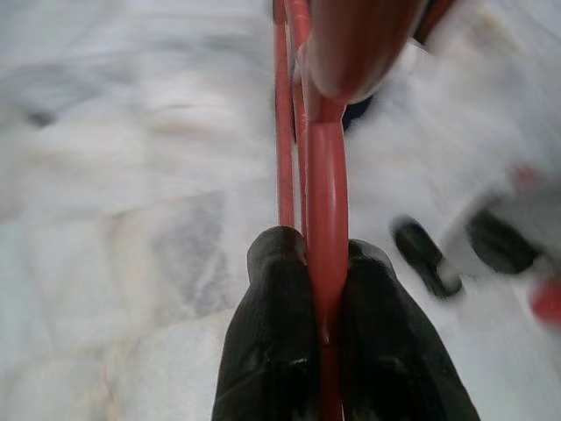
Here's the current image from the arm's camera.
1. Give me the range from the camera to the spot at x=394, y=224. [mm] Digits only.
755
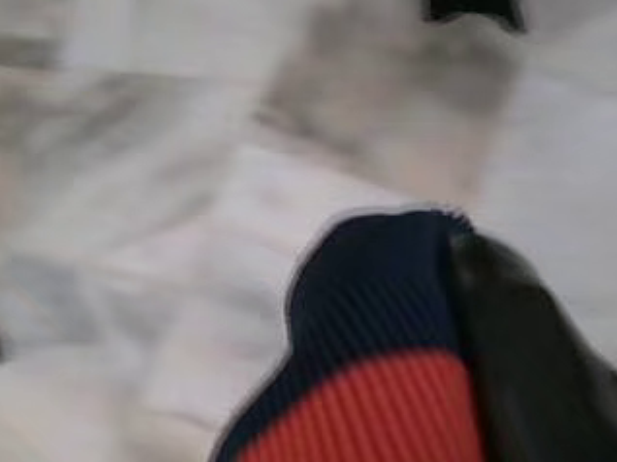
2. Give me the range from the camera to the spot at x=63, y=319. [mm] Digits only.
898
